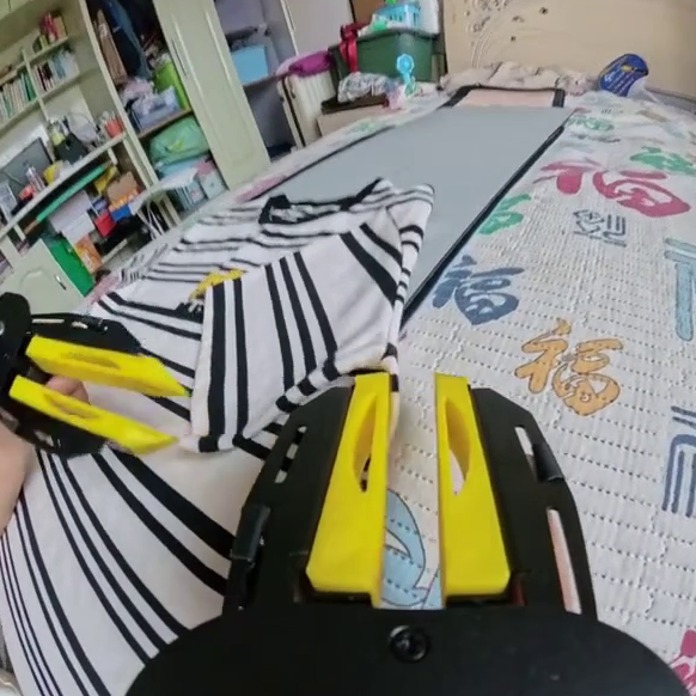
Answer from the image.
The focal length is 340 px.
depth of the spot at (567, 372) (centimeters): 24.4
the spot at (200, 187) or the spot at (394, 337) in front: spot at (394, 337)
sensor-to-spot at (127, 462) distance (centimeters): 33.7
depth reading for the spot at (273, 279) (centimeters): 47.6
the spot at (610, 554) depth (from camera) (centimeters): 14.4
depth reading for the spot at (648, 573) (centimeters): 12.3
